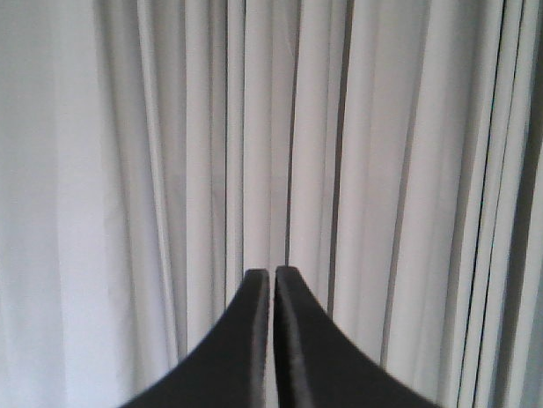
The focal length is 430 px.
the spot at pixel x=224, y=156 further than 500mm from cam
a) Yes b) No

a

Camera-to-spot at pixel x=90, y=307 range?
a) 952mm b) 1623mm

a

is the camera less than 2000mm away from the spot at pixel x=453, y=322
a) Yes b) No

a

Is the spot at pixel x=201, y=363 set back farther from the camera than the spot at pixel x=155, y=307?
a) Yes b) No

b

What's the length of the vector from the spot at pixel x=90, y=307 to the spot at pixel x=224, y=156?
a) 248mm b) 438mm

b

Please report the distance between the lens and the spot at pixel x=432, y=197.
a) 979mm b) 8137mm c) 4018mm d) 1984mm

a

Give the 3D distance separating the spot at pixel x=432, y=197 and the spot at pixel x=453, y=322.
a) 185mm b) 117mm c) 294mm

c

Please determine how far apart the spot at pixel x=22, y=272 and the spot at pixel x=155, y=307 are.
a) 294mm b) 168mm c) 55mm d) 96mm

a

